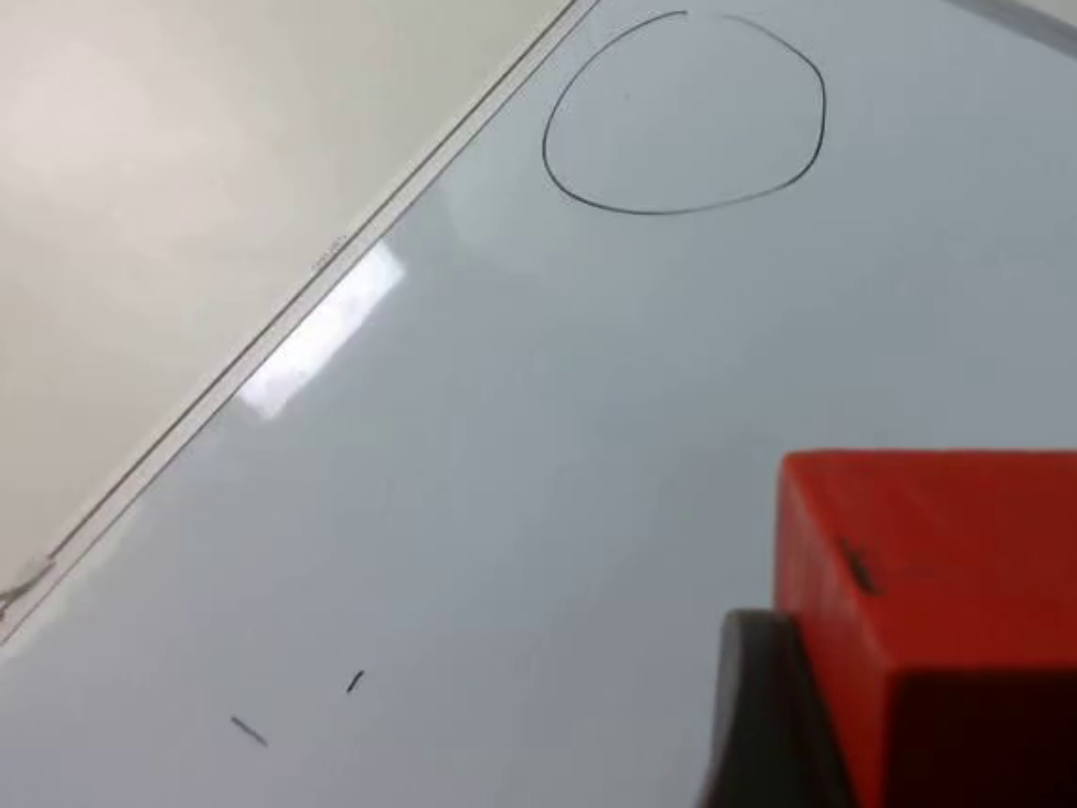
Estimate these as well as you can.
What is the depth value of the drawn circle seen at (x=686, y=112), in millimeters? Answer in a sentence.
The distance from the camera to the drawn circle seen at (x=686, y=112) is 544 mm.
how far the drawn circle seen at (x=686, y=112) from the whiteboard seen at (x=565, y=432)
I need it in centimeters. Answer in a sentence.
The distance from the drawn circle seen at (x=686, y=112) to the whiteboard seen at (x=565, y=432) is 17.3 cm.
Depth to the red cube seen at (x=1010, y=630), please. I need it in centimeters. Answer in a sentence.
In this image, the depth of the red cube seen at (x=1010, y=630) is roughly 8.2 cm.
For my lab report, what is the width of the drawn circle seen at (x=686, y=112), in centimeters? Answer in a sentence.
The estimated width of the drawn circle seen at (x=686, y=112) is 12.9 cm.
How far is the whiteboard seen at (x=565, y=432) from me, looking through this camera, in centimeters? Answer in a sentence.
From the lens, the whiteboard seen at (x=565, y=432) is about 47.4 cm away.
